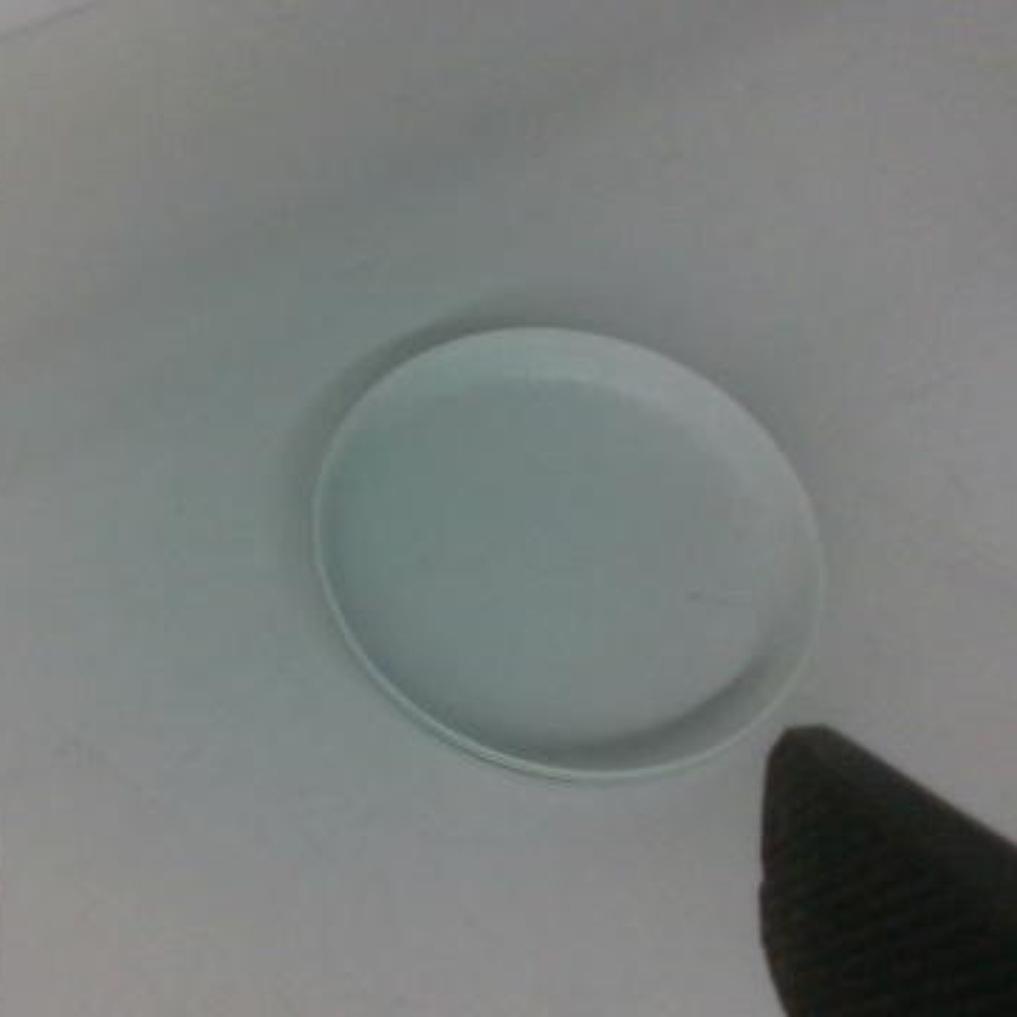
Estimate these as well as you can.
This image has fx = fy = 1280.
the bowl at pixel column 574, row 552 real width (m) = 0.191
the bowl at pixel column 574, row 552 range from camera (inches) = 19.4
